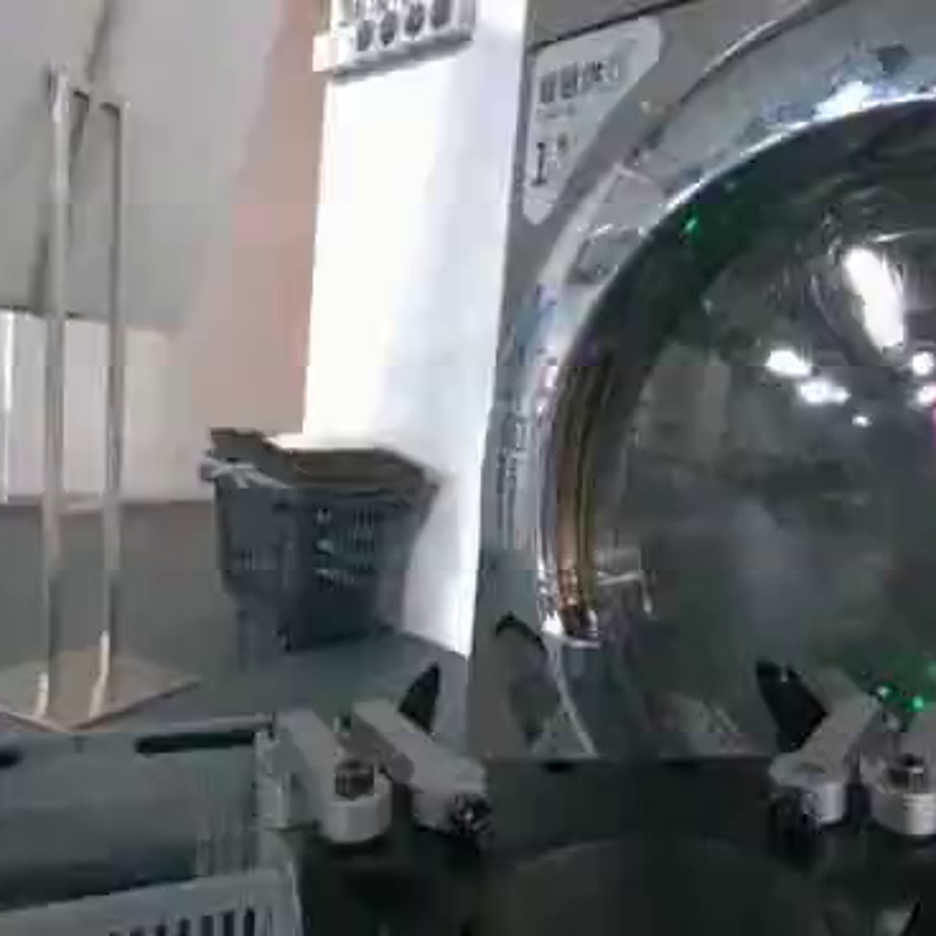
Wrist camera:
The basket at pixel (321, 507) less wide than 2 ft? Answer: Yes.
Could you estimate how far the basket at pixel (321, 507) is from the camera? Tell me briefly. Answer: Seen from the camera, the basket at pixel (321, 507) lies at a depth of 5.5 ft.
